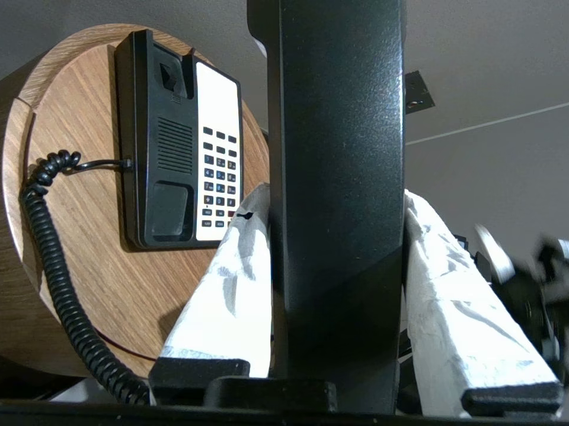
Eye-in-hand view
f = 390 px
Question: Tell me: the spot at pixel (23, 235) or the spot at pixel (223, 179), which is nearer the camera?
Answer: Depth-wise, of the spot at pixel (23, 235) and the spot at pixel (223, 179), the nearer is the spot at pixel (23, 235).

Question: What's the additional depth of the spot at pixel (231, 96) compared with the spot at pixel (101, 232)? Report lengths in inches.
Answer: How much farther the spot at pixel (231, 96) is than the spot at pixel (101, 232) from the camera: 4.5 inches.

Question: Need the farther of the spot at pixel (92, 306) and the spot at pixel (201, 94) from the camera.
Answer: Of the two, the spot at pixel (92, 306) and the spot at pixel (201, 94), the farther is the spot at pixel (201, 94).

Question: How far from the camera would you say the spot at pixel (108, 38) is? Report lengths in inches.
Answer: In camera coordinates, the spot at pixel (108, 38) has a depth of 15.5 inches.

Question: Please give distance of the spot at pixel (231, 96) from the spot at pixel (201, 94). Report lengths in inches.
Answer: The spot at pixel (231, 96) and the spot at pixel (201, 94) sit about 2.1 inches from each other.

